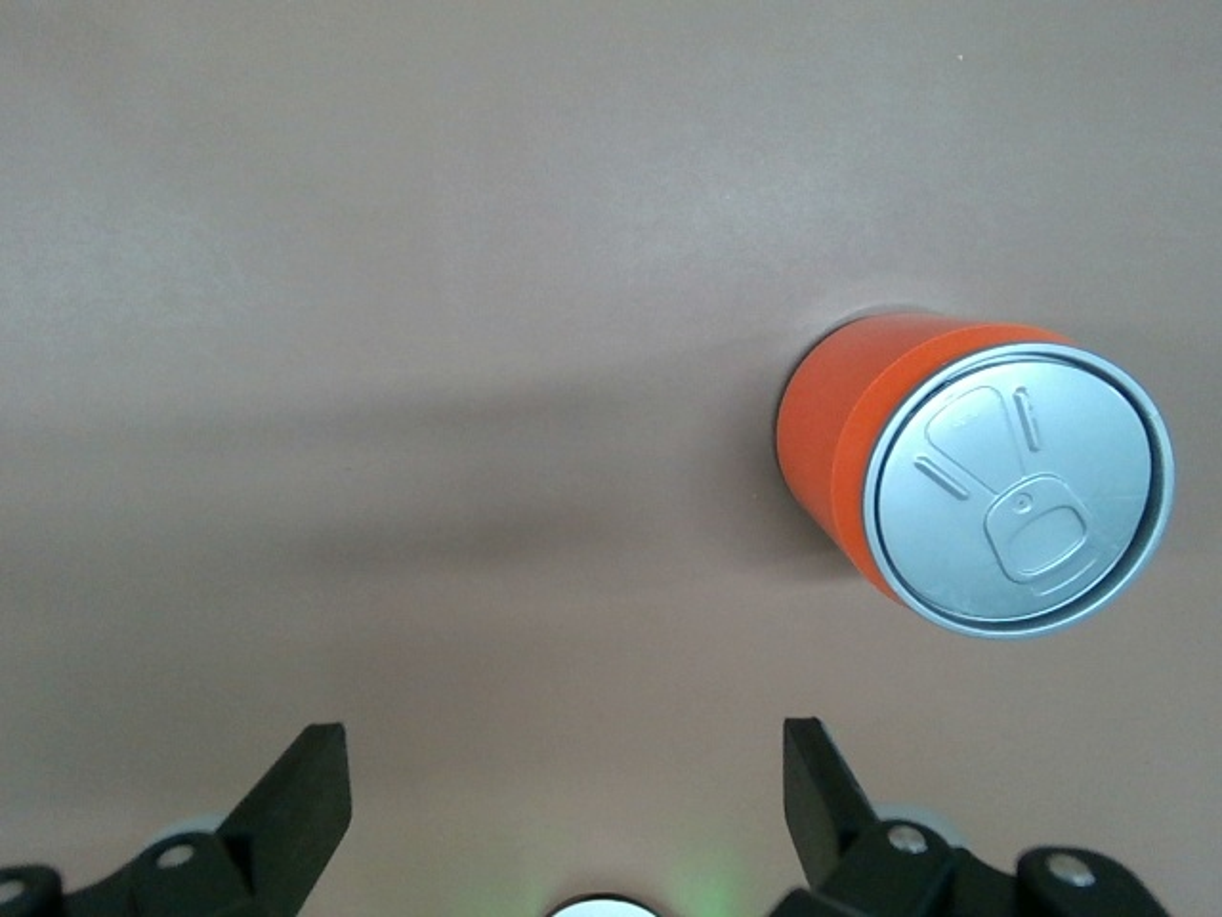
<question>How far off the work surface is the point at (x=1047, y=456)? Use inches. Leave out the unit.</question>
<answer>8.0</answer>
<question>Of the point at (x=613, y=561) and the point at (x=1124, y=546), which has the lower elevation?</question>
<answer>point at (x=613, y=561)</answer>
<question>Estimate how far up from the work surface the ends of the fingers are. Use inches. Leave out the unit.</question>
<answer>17.4</answer>
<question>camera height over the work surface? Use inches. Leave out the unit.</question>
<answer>23.1</answer>
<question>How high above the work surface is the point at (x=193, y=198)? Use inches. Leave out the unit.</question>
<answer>0.0</answer>
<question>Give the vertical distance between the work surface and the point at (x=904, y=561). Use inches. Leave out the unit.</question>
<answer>8.0</answer>
